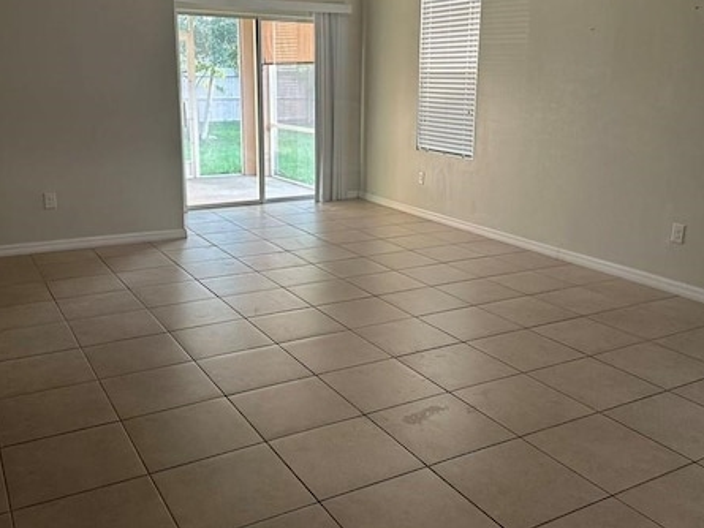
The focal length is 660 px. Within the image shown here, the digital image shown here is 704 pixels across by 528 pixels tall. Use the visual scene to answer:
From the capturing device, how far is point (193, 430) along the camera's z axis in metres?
2.51

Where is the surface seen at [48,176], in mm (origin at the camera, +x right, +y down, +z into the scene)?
(-2210, -641, 4789)

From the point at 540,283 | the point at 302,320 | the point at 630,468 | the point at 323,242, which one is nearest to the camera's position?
the point at 630,468

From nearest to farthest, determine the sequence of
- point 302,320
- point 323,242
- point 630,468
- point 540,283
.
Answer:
point 630,468
point 302,320
point 540,283
point 323,242

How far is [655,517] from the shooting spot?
207 centimetres

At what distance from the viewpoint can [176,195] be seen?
5304 millimetres

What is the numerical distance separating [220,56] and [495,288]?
373cm

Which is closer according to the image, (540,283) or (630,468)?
(630,468)

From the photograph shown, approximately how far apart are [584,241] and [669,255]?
0.66m

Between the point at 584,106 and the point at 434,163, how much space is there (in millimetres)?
1743

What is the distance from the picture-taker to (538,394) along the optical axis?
9.26 ft

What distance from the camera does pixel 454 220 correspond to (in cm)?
588

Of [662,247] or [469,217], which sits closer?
[662,247]

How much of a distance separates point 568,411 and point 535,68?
9.78ft

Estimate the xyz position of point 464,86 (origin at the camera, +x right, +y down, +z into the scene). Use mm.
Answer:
(943, -1497, 5505)

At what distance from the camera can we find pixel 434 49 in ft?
19.0

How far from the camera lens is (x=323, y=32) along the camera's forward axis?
21.3 ft

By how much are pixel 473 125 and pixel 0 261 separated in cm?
375

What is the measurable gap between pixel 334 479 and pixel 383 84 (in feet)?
16.4

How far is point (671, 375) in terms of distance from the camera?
3.02m

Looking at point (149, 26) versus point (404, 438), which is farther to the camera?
point (149, 26)

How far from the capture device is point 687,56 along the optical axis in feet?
12.5

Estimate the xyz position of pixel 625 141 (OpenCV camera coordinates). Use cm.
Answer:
(177, -80, 427)
